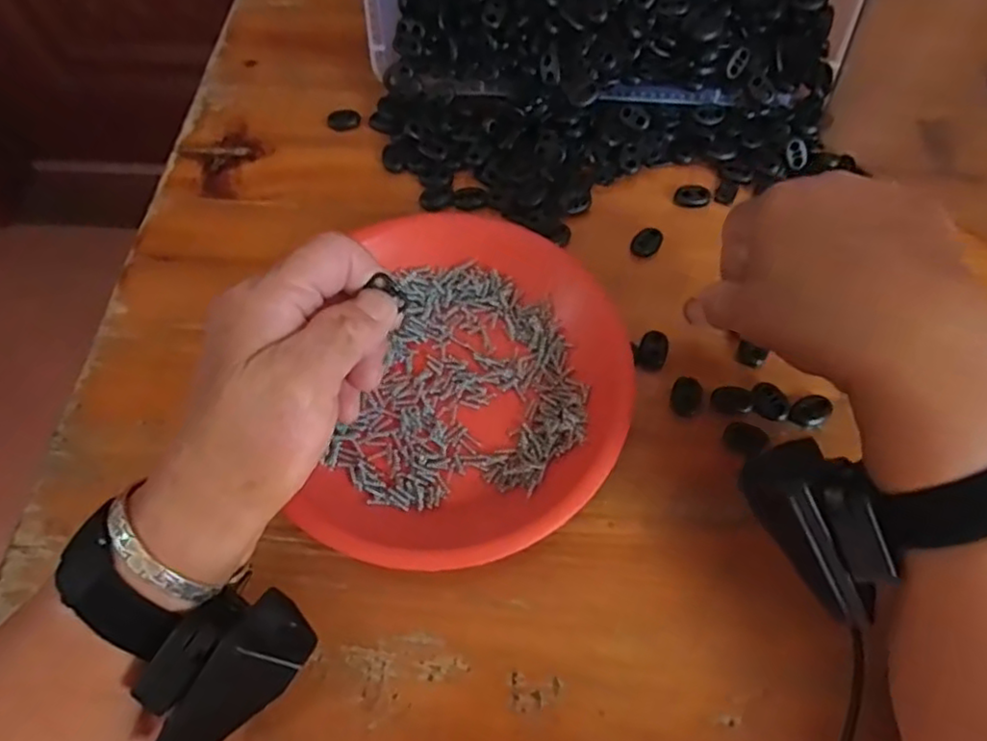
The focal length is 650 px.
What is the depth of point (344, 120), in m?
0.44
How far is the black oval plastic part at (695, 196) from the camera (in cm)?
40.7
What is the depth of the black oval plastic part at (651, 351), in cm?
36.4
